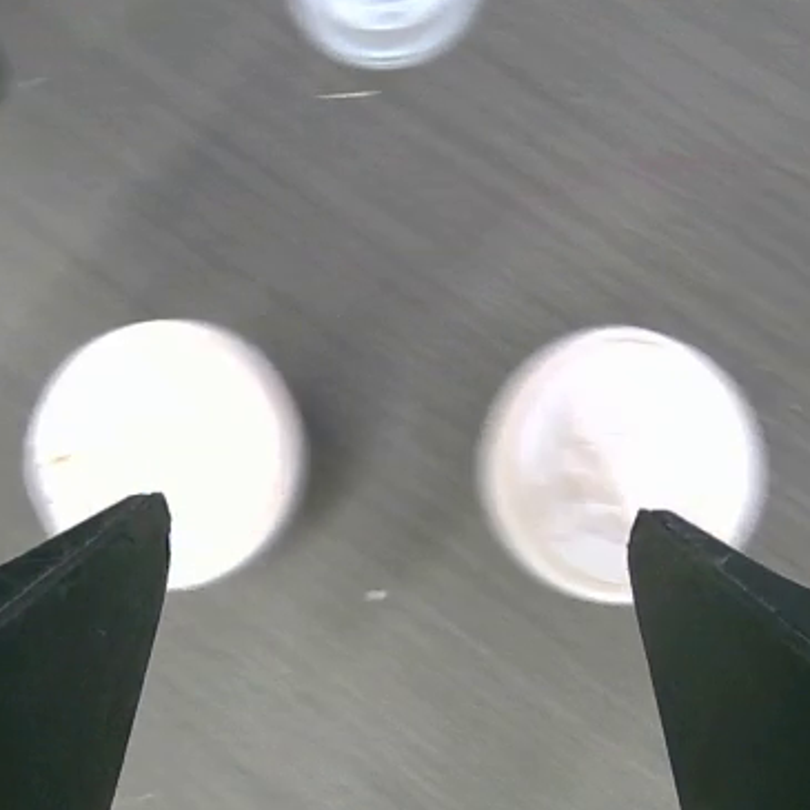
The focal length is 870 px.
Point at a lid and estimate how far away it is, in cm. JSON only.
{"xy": [618, 422], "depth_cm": 27.6}
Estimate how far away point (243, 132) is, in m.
0.424
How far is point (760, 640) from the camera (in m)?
0.095
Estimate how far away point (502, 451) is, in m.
0.282
